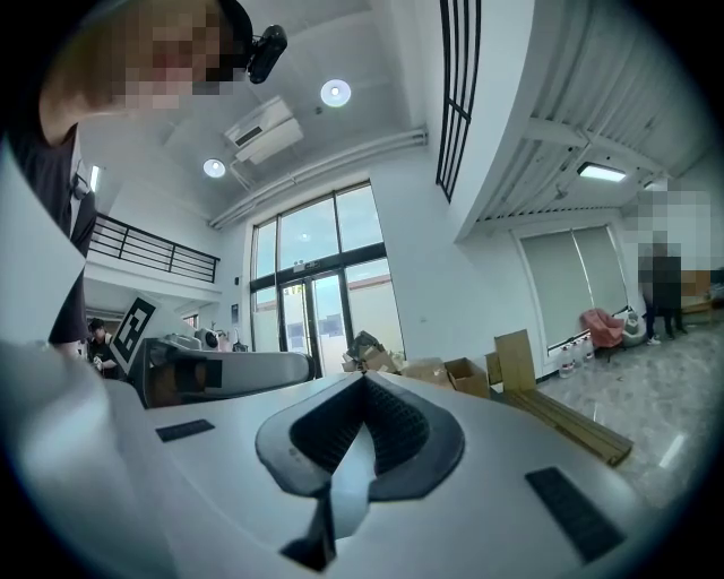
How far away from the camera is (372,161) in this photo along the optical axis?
10.891 feet

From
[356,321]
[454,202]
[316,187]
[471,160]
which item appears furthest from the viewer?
[316,187]

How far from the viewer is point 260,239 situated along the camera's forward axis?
4188 millimetres

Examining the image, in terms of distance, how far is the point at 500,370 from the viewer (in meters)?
1.98

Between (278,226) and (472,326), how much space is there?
4.71m

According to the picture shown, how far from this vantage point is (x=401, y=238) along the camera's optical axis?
2909mm

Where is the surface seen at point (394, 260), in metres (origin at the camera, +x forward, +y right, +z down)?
(2.886, 0.532, -0.488)

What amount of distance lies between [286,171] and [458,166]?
13.091 feet

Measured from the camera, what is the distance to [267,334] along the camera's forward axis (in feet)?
11.79

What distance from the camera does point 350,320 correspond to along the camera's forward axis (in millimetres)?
3132

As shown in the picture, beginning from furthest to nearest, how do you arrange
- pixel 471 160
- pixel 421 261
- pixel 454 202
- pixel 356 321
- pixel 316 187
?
1. pixel 316 187
2. pixel 356 321
3. pixel 421 261
4. pixel 454 202
5. pixel 471 160

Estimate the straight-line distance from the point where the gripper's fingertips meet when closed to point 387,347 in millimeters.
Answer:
2951

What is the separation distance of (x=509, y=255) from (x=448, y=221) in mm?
1189

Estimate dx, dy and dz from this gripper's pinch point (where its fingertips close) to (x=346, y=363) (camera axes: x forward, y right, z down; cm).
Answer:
(229.8, -23.6, 105.0)

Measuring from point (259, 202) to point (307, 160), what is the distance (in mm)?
1653

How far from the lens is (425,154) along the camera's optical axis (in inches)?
118.73

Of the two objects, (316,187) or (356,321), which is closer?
(356,321)

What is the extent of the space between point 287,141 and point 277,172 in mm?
1258

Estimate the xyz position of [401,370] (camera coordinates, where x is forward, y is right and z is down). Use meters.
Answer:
(2.060, 0.487, 1.050)

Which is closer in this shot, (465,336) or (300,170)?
(465,336)

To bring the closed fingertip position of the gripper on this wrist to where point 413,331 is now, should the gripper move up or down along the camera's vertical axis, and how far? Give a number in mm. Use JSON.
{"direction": "down", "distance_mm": 623}

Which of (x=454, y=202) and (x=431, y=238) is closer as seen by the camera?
(x=454, y=202)

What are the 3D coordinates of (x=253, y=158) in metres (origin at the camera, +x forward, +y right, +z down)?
(2.904, -2.454, -2.930)

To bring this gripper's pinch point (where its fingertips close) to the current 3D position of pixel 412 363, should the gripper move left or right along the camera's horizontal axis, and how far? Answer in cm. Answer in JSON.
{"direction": "right", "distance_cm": 65.0}

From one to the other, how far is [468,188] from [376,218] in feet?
6.45

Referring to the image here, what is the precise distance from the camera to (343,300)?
3.23m

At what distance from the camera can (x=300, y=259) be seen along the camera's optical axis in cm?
364.9
